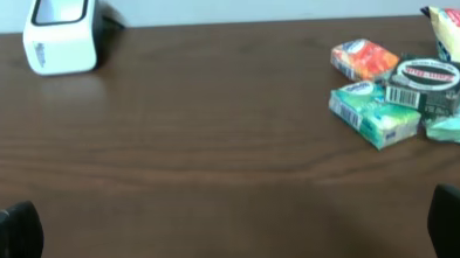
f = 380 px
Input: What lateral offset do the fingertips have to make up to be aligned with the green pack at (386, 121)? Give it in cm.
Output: right by 14.7 centimeters
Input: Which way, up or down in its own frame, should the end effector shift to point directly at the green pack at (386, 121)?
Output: down
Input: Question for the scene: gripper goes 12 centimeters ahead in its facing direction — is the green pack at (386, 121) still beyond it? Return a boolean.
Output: true
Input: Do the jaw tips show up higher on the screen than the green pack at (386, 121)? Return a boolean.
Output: false
